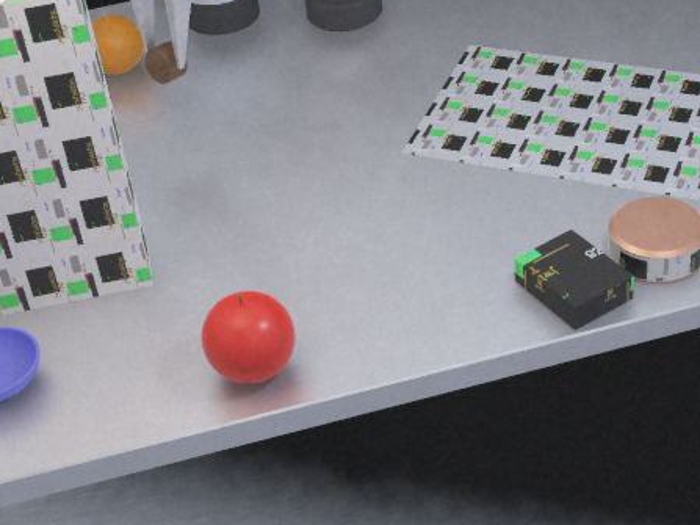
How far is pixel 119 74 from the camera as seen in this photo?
157.2cm

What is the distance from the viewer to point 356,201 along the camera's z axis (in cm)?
134.6

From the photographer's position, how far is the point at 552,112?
1.43 metres

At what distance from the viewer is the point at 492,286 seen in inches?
48.45

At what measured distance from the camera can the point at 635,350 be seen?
2.49 meters

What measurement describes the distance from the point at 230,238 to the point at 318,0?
1.274ft

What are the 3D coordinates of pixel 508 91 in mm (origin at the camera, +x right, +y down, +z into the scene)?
(167, -180, 1463)

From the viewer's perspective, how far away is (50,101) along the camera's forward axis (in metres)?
1.14

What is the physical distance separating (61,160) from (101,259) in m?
0.11

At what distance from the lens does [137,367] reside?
119.8 cm

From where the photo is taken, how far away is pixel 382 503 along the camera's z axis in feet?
7.48

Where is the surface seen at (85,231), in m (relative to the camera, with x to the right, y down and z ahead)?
(-0.234, -0.028, 1.227)

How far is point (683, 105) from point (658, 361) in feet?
3.69
